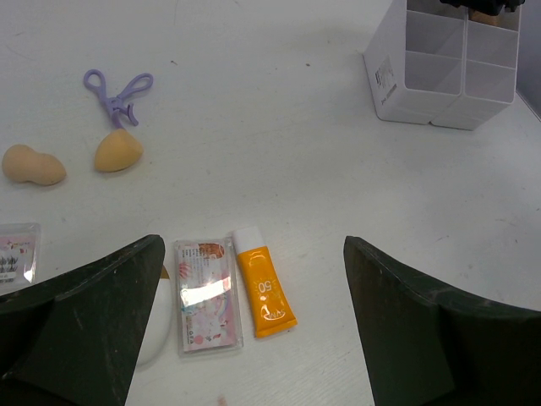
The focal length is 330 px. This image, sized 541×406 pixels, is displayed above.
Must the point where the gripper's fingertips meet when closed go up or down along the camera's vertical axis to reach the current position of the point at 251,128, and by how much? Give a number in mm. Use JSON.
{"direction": "up", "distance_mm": 123}

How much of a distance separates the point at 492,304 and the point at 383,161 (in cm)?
43.2

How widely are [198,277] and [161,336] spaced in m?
0.066

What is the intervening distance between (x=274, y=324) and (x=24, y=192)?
0.302 m

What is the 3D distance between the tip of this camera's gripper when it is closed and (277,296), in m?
0.220

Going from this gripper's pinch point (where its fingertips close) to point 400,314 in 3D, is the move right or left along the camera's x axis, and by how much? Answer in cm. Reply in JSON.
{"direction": "right", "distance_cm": 4.2}

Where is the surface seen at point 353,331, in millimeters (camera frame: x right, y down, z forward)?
(101, 142, 373)

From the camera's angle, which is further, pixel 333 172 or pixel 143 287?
pixel 333 172

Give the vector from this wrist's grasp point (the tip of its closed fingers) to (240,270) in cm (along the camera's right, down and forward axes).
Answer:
(-2.1, 5.5, 22.4)

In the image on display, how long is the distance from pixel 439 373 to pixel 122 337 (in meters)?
0.094

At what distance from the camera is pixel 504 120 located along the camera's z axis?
22.77 inches

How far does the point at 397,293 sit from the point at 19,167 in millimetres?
383

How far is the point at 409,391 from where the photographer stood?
0.083 metres

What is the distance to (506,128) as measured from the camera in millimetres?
571

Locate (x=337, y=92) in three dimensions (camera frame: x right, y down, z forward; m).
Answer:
(0.114, -0.176, 0.513)

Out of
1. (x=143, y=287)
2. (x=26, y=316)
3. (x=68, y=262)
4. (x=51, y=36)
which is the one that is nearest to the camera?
(x=26, y=316)

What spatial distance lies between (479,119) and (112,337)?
0.595 meters

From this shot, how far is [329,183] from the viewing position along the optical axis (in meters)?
0.445

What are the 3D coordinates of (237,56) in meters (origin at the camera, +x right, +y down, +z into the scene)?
(-0.039, -0.225, 0.496)

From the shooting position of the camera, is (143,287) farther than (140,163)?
No

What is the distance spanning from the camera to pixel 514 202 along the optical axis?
506 mm

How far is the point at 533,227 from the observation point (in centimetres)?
49.5

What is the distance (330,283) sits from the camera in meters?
0.389

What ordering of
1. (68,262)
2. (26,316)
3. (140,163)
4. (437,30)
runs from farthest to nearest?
(437,30) > (140,163) > (68,262) > (26,316)

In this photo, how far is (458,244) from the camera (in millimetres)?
452

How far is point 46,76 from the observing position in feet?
1.352
